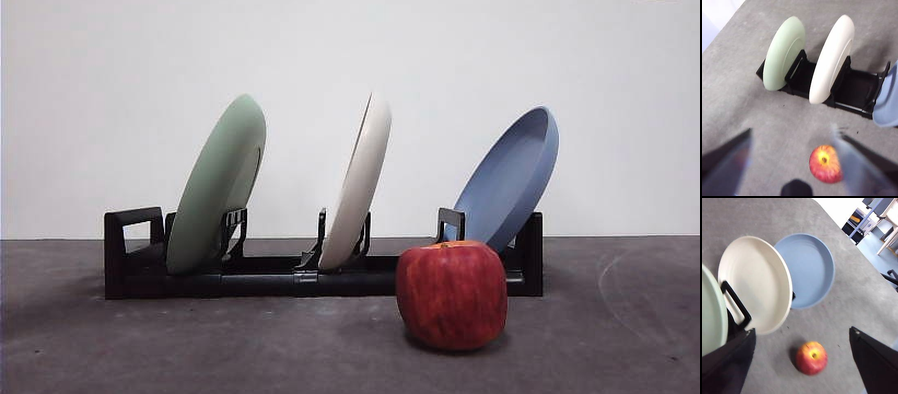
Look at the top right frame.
Let me know the depth of the apple located at x=825, y=163. Answer in millimeters. Roughly is fine. Write numbers in words.
three hundred fifty-six millimetres

Let me know the depth of the green plate located at x=782, y=53. Answer in millimeters. Roughly is fine. Write numbers in words.
four hundred nineteen millimetres

How far is the apple located at x=825, y=163 from the tool's pointing line, up or down, in the wrist camera image? Answer in millimeters. Roughly is fine. Write numbers in words.
one hundred seventy-six millimetres down

Say the move that gets the fingers lined up with the green plate located at x=782, y=53. Answer in millimeters. Roughly is fine. Write numbers in words.
twenty-five millimetres to the left and fifteen millimetres up

The apple located at x=825, y=163, left of the hand or right of it?
right

